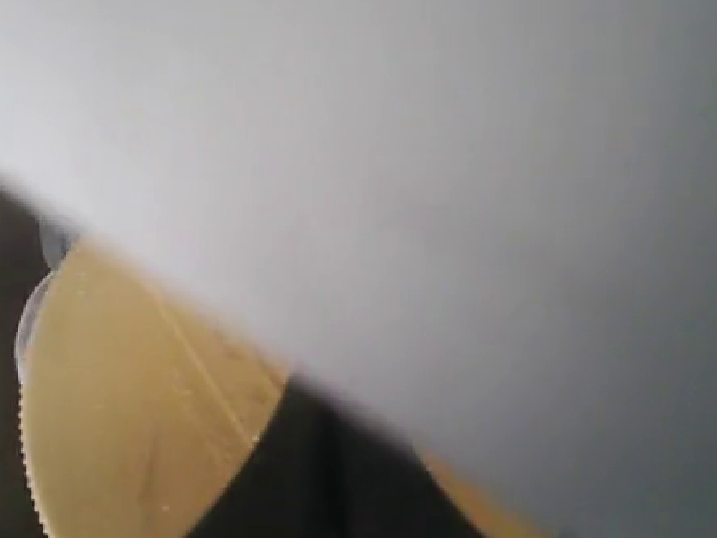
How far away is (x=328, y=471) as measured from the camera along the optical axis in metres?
0.093

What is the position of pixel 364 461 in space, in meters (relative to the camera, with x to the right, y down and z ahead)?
(0.001, 0.022, 0.091)

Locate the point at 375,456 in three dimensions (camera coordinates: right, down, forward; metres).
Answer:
(0.002, 0.021, 0.092)

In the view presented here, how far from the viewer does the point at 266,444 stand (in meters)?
0.093

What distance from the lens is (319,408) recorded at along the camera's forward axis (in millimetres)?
106

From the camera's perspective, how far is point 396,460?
0.092m

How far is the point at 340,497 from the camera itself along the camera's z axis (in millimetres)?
91

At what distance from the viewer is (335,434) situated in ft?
0.322

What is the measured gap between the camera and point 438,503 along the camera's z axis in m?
0.082

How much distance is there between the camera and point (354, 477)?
3.47 inches

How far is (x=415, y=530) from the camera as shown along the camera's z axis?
0.256 feet

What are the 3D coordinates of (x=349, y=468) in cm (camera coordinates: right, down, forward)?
(-0.1, 2.2, 9.0)
